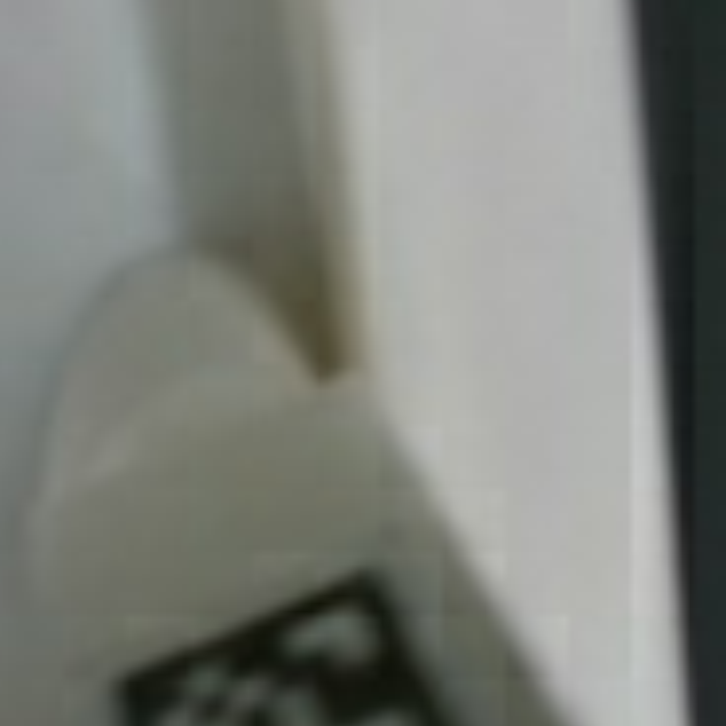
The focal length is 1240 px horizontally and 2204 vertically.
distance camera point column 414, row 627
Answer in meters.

0.092 meters

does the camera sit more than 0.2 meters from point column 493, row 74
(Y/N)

N

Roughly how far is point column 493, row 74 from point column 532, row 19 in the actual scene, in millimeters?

4 millimeters

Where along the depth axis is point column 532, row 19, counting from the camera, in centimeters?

11.9 centimeters

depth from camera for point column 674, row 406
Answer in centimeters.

16.2 centimeters

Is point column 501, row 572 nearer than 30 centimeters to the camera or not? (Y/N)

Y

